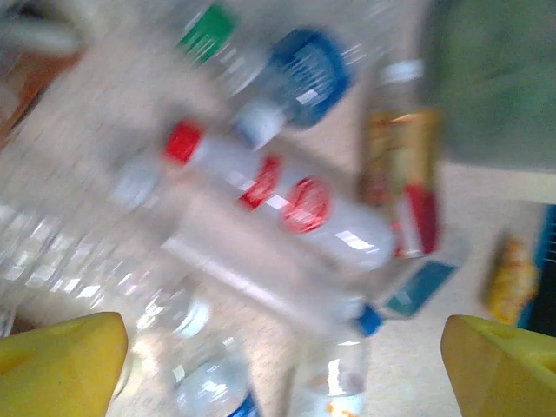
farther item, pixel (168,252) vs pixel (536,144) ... pixel (536,144)
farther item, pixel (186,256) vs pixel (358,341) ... pixel (358,341)
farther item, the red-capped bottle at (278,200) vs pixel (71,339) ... the red-capped bottle at (278,200)
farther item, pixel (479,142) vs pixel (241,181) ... pixel (479,142)
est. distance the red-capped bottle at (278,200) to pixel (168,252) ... 92 millimeters
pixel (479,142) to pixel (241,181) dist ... 271 millimeters
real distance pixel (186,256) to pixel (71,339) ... 136 millimeters
